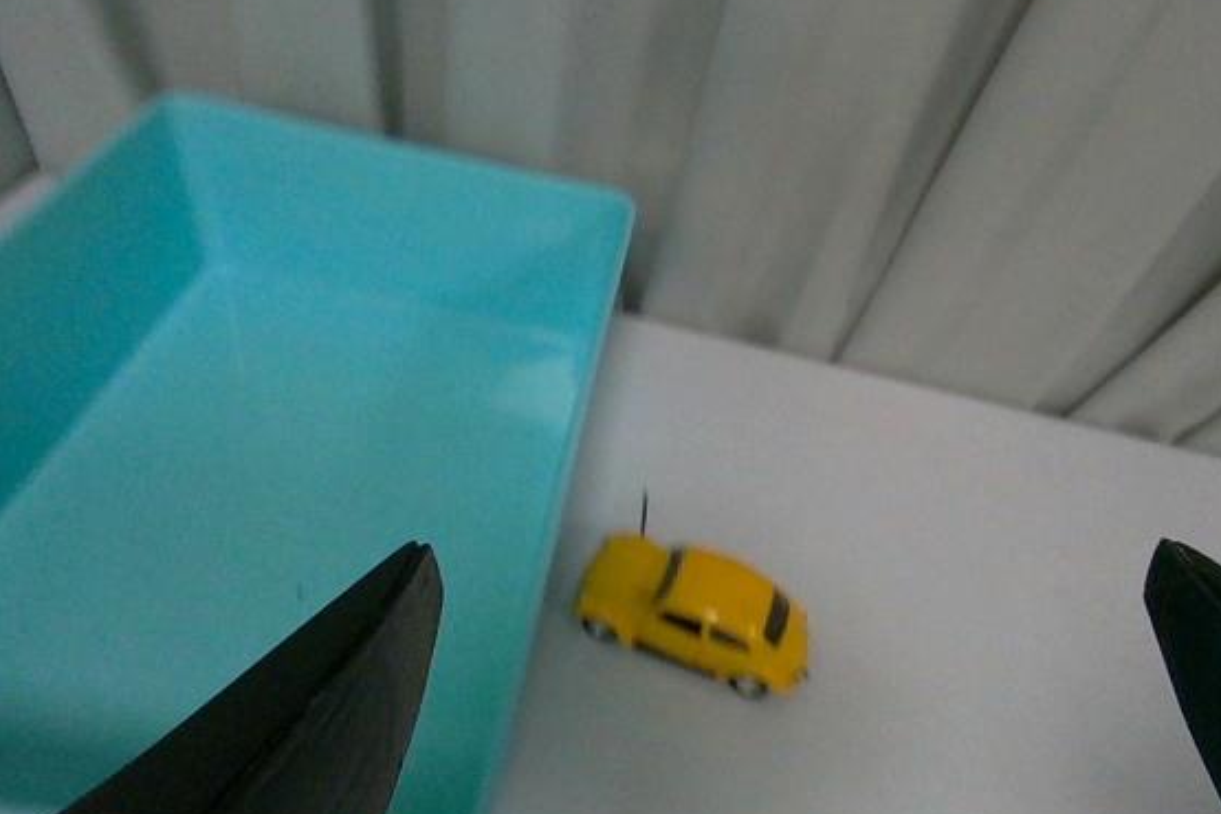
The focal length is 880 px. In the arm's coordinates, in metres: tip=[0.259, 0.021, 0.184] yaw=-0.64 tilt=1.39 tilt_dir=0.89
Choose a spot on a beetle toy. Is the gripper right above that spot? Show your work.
Beetle toy: at (696, 619)
Going straight down, the gripper lands: below the image
Error right in the image ≈ 0.042 m
Error up in the image ≈ 0.145 m
Image right, in the arm's axes = (cos(yaw), sin(yaw)) = (cos(-0.64), sin(-0.64)) = (0.802, -0.597)
Image up, in the arm's axes = (-sin(yaw), cos(yaw)) = (0.597, 0.802)
Move = error right · image right + error up · image up = 0.042 · (0.802, -0.597) + 0.145 · (0.597, 0.802) = (0.120, 0.091) m
New position = tip + move = (0.259, 0.021) + (0.120, 0.091) = (0.379, 0.112) m
Length of the move = √(0.120² + 0.091²) = 0.151 m
Lined up (within 0.02 m)? 0.151 ≥ 0.02, so no
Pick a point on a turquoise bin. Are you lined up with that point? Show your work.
Turquoise bin: at (287, 487)
Going straight down, the gripper lands: below the image
Error right in the image ≈ -0.144 m
Error up in the image ≈ 0.203 m
Image right, in the arm's axes = (cos(yaw), sin(yaw)) = (cos(-0.64), sin(-0.64)) = (0.802, -0.597)
Image up, in the arm's axes = (-sin(yaw), cos(yaw)) = (0.597, 0.802)
Move = error right · image right + error up · image up = -0.144 · (0.802, -0.597) + 0.203 · (0.597, 0.802) = (0.006, 0.249) m
New position = tip + move = (0.259, 0.021) + (0.006, 0.249) = (0.265, 0.270) m
Length of the move = √(0.006² + 0.249²) = 0.249 m
Lined up (within 0.02 m)? 0.249 ≥ 0.02, so no
